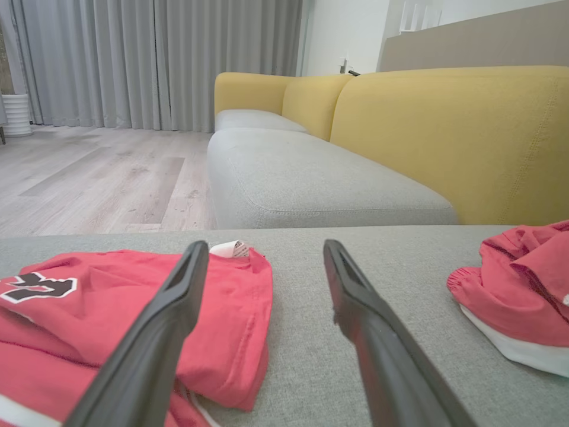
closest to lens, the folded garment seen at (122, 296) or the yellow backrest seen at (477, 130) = folded garment
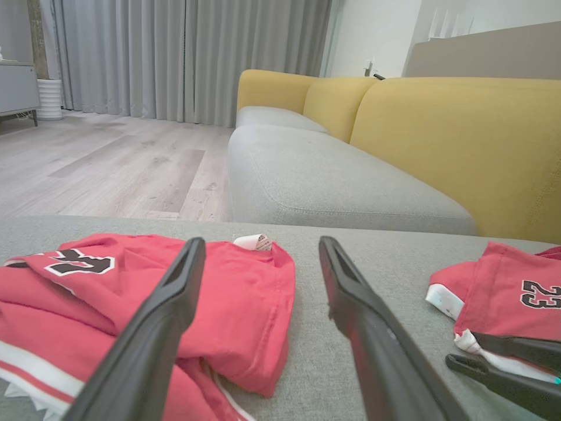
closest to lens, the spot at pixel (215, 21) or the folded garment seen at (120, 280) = folded garment seen at (120, 280)
